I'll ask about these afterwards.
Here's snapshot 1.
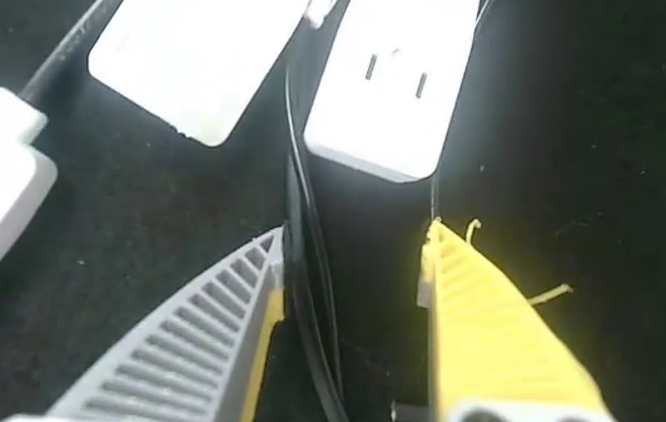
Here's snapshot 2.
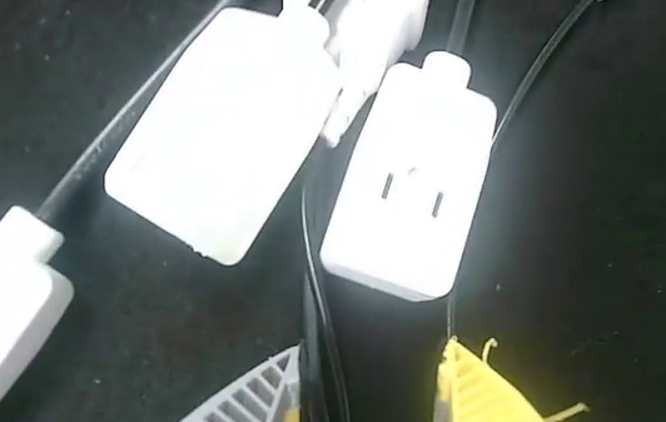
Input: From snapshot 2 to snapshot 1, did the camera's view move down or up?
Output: down
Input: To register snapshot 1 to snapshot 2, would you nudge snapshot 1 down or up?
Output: down
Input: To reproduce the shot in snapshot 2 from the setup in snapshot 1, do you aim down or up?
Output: up
